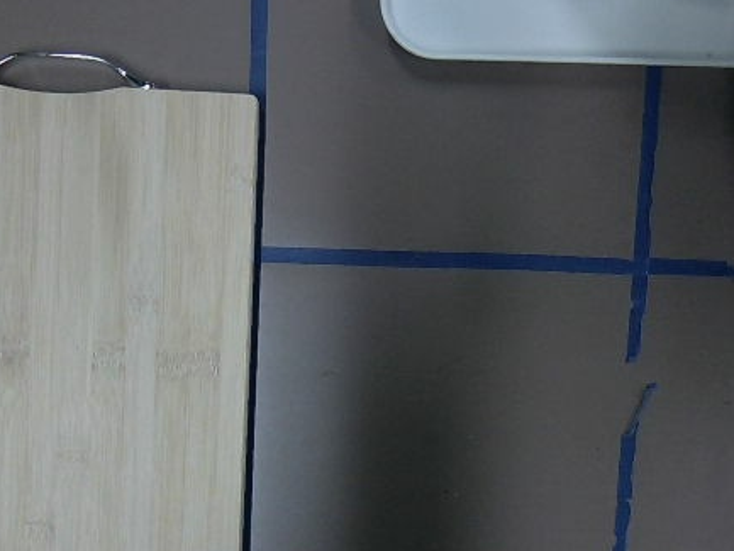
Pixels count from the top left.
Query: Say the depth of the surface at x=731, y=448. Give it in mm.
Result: 495 mm.
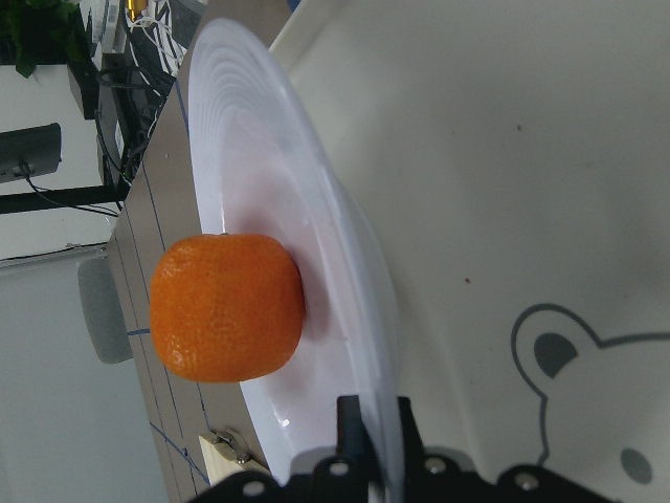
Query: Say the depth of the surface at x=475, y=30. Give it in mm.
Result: 158 mm.
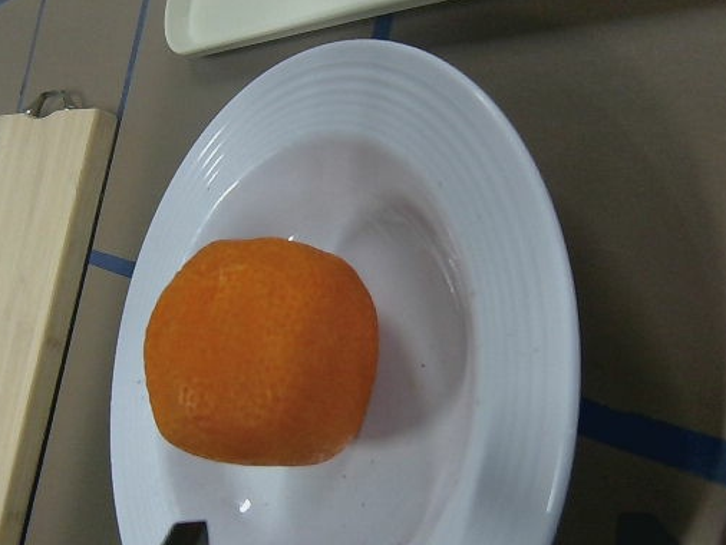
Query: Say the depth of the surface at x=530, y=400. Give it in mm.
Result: 148 mm.
